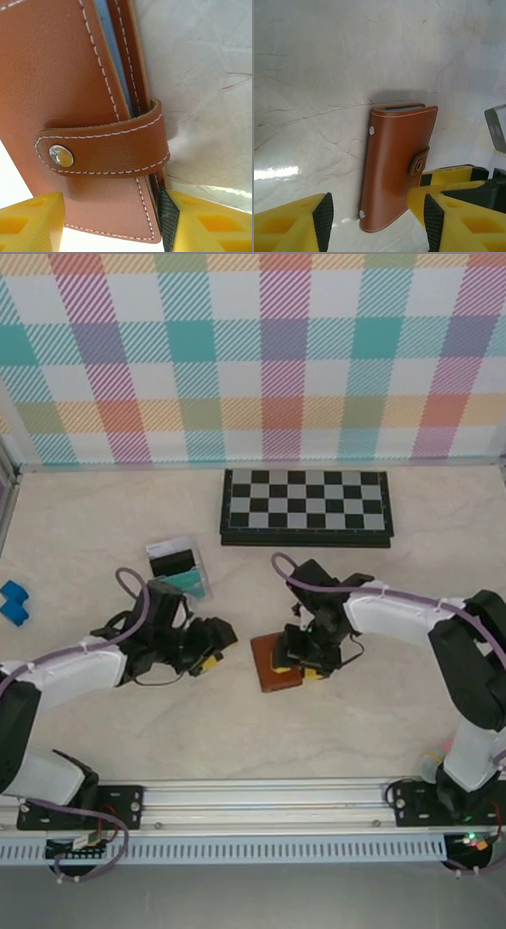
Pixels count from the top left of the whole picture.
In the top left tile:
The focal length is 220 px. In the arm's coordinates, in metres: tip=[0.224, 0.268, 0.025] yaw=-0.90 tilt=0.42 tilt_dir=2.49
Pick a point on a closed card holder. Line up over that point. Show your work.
Closed card holder: at (34, 70)
Where the gripper would land: (112, 202)
Gap right in the image ≈ -0.026 m
Gap up in the image ≈ 0.056 m
Image right, in the arm's axes = (cos(yaw), sin(yaw)) = (cos(-0.90), sin(-0.90)) = (0.622, -0.783)
Image up, in the arm's axes = (-sin(yaw), cos(yaw)) = (0.783, 0.622)
Move = gap right * image right + gap up * image up = -0.026 * (0.622, -0.783) + 0.056 * (0.783, 0.622) = (0.028, 0.055) m
Goal = tip + move = (0.224, 0.268) + (0.028, 0.055) = (0.252, 0.323) m
Distance to move = sqrt(0.028^2 + 0.055^2) = 0.062 m
Lined up before the move (within 0.02 m)? 0.062 >= 0.02, so no
